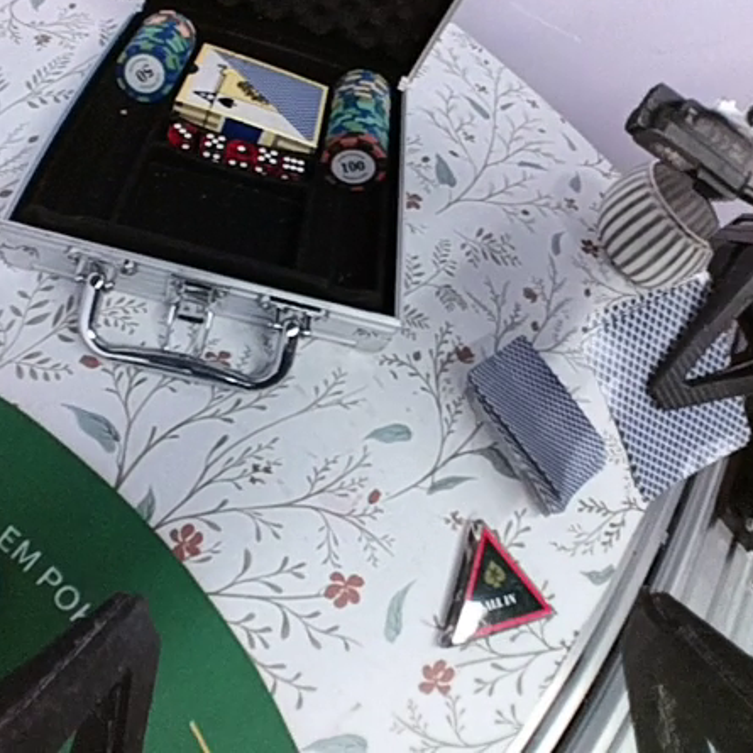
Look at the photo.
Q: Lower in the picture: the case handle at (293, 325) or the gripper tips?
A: The gripper tips
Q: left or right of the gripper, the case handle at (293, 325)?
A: left
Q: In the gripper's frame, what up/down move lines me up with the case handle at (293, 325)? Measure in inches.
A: 0.9 down
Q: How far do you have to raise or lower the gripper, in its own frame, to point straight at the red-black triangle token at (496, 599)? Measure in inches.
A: 5.5 down
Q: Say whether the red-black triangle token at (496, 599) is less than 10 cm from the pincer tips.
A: No
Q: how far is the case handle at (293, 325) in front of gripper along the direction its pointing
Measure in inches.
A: 7.2
